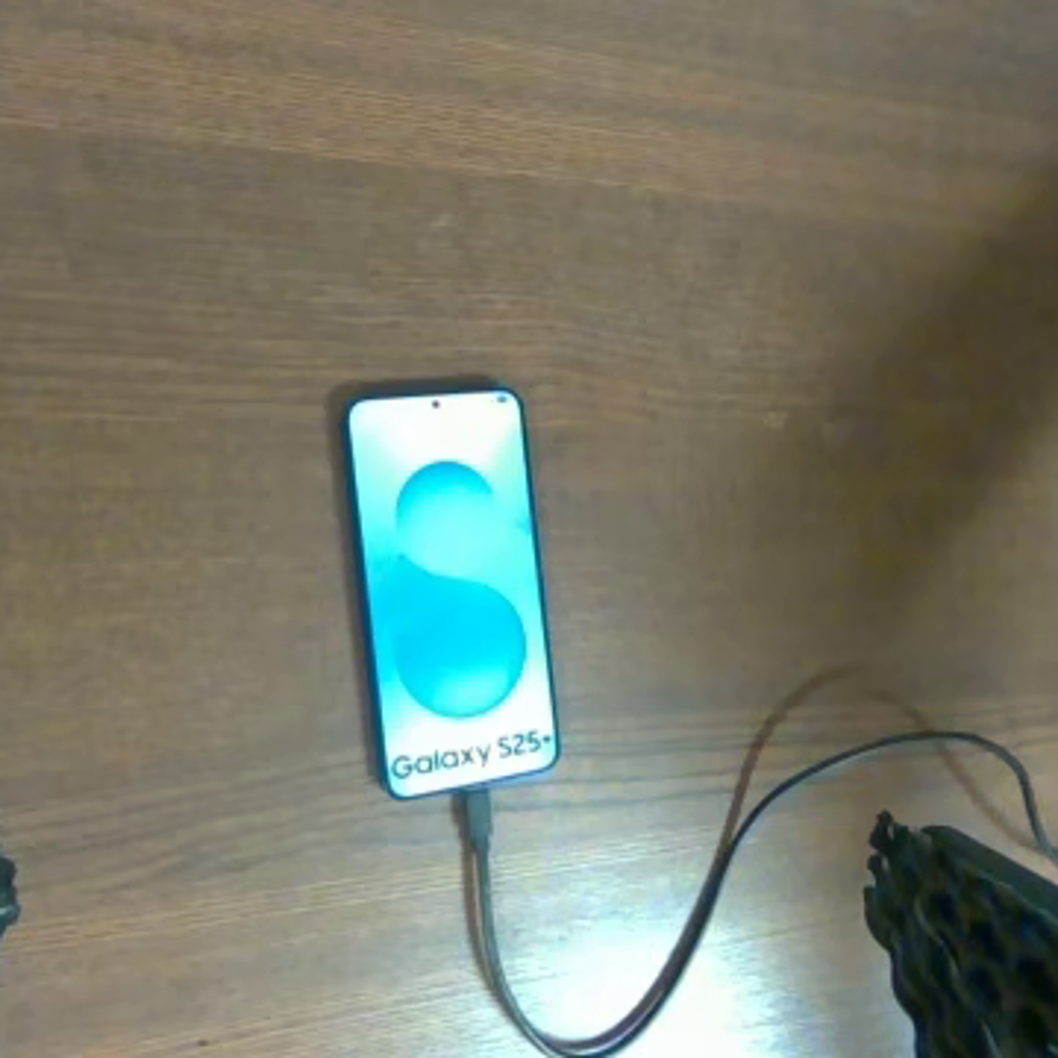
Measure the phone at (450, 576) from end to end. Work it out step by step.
True size ≈ 15.7 cm
Endpoints: (431, 394), (472, 785)
Size in the image = sqrt((472 - 431)^2 + (785 - 394)^2) = 393 px
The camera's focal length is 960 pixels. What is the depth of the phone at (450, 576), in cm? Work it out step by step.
Distance from the camera = focal length * true size / size in the image = 960 * 15.7 / 393 = 38.4 cm
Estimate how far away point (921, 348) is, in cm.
48.7
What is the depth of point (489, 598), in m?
0.387
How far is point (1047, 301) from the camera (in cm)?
52.1
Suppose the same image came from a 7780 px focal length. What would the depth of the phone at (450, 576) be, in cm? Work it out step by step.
Distance from the camera = focal length * true size / size in the image = 7780 * 15.7 / 393 = 310.8 cm
